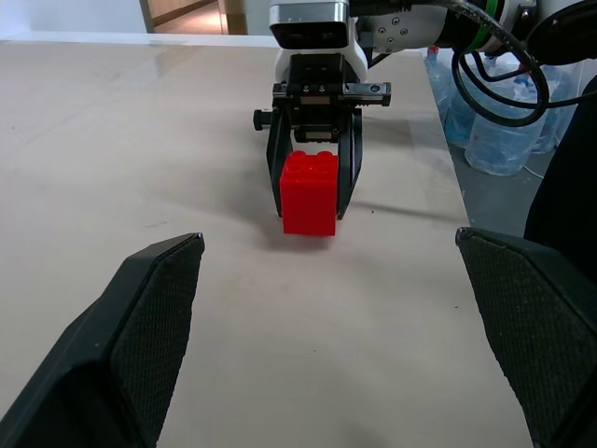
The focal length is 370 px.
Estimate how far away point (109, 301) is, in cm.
6.5
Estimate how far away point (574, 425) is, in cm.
6.1
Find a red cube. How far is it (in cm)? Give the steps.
Position in the image: (310, 176)
Opposite edges: (307, 234), (309, 155)
Apparent size = √((309 - 307)² + (234 - 155)²) = 79 px
Real size ≈ 4.6 cm
Distance from the camera = focal length · real size / apparent size = 370 · 4.6 / 79 = 21.5 cm
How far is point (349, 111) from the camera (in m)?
0.24
